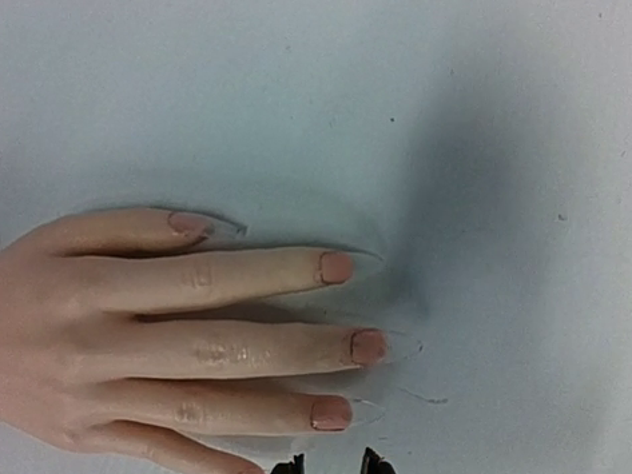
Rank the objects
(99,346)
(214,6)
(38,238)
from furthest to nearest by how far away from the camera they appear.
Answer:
(214,6) → (38,238) → (99,346)

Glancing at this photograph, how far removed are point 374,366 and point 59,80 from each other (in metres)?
0.195

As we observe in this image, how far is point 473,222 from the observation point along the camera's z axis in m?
0.145

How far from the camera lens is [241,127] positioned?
16.8cm

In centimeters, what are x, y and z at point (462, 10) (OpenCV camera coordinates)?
(5.6, -8.9, 15.9)

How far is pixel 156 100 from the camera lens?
0.587 ft

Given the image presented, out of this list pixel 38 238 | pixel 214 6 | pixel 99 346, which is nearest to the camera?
pixel 99 346

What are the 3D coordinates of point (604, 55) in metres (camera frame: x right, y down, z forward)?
(0.110, -0.071, 0.144)

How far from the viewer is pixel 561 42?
148mm

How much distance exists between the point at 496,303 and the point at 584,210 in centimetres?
4.5

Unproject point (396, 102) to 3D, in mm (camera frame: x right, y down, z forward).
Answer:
(28, -48, 157)

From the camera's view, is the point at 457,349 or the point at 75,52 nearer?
the point at 457,349

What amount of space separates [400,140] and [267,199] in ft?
0.165

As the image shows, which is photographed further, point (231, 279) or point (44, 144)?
point (44, 144)

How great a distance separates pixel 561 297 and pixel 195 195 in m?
0.133

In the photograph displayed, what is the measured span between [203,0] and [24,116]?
0.108 m

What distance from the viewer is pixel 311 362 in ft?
0.417

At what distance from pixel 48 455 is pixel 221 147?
15.2 cm

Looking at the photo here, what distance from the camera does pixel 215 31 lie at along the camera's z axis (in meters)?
0.179

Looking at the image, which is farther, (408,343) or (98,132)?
(98,132)

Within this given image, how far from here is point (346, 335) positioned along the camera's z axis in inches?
5.09

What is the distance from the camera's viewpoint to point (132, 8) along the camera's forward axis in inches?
7.61

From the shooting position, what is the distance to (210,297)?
133 millimetres
